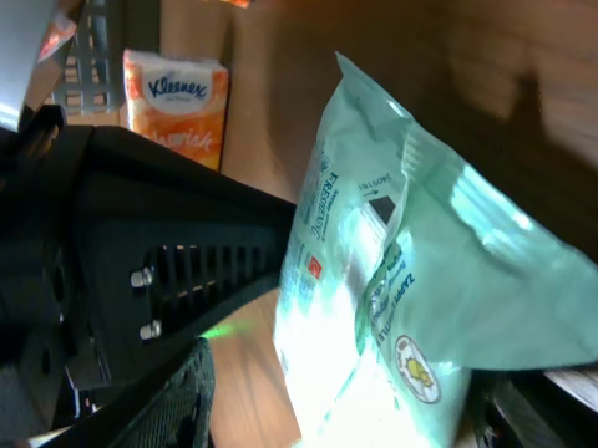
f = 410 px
Lining up the fingers on the package at 177,88 means moving them 3.3 in left and 1.8 in up.
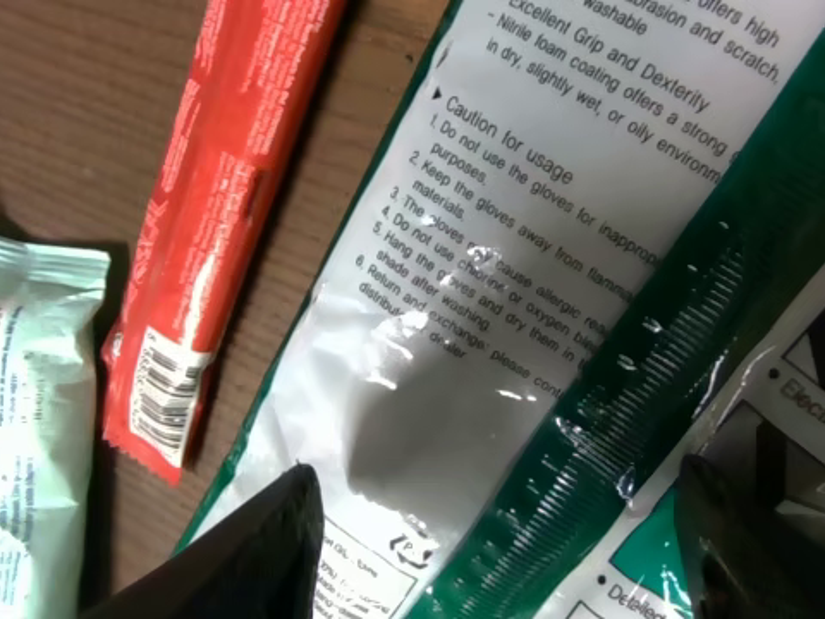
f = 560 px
Lining up the fingers on the red stick pack at 263,42 means moving them 1.6 in left and 2.9 in up.
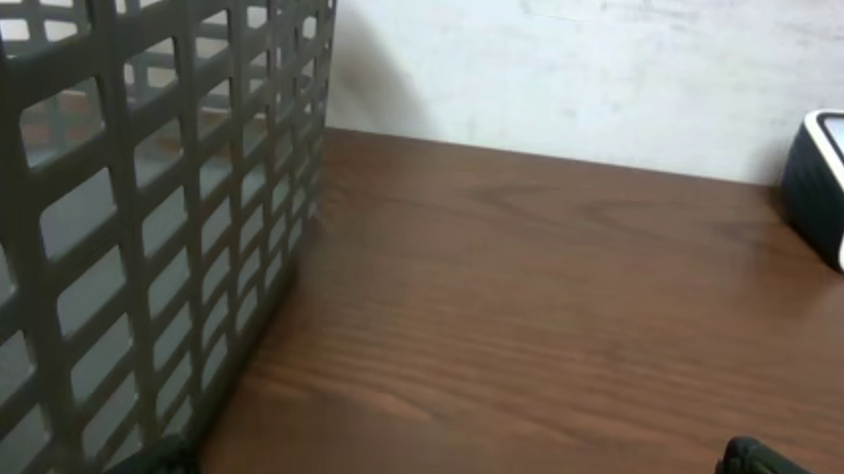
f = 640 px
Lining up the fingers on the gray basket at 74,38 means moving them 3.2 in left and 2.0 in up.
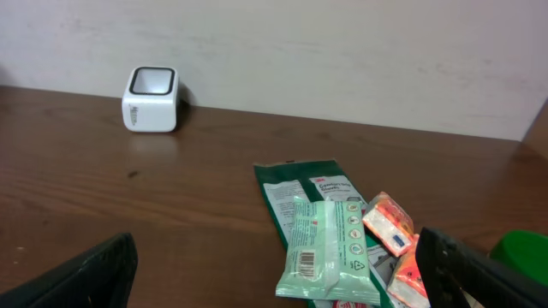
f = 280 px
Lining up the fingers on the pale green wipes packet at 326,273 means moving them 1.9 in right and 4.9 in down.
